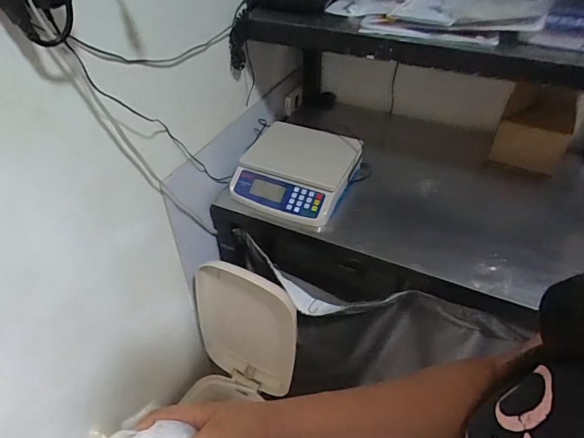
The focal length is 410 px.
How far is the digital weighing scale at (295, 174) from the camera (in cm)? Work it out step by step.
Edges: (241, 156), (344, 190)
Real size ≈ 23.8 cm
Size in pixels = √((344 − 241)² + (190 − 156)²) = 108 px
Depth = focal length × real size / size in pixels = 410 × 23.8 / 108 = 90.4 cm
